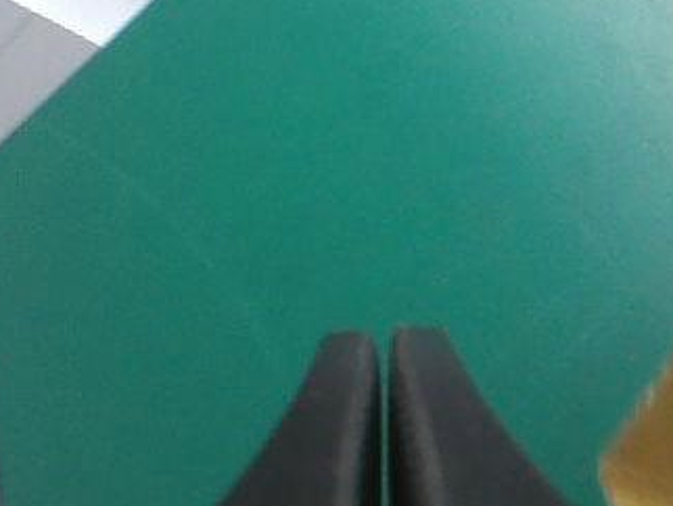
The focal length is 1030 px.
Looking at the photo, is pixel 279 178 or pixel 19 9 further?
pixel 19 9

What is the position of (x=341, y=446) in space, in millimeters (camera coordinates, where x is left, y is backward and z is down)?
(-1, -92, 17)

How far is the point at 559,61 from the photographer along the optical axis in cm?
43.8

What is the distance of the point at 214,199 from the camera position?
1.773 ft

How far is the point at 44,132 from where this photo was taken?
0.646 meters

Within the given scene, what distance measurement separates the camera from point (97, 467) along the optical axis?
54.0 centimetres

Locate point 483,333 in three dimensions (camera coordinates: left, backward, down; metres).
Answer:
(-0.060, -0.427, 0.033)

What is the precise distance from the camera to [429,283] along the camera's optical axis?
1.472ft

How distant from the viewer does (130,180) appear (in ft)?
1.917

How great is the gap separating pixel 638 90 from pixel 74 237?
1.103ft

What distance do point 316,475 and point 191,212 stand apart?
1.539 feet

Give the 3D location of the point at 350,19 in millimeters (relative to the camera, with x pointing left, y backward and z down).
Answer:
(-7, -519, -119)

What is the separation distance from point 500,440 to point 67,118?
0.580 metres

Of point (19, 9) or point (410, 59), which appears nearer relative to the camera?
point (410, 59)

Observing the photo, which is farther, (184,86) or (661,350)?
(184,86)

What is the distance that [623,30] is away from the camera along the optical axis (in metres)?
0.423

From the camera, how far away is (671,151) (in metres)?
0.398

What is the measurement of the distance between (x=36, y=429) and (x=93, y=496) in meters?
0.062

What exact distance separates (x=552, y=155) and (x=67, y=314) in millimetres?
294

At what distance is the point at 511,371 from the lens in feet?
1.363

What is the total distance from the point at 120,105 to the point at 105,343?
14.3 cm

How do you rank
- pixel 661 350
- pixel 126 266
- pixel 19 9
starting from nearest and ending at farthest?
1. pixel 661 350
2. pixel 126 266
3. pixel 19 9

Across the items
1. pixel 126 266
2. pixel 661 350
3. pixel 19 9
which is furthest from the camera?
pixel 19 9
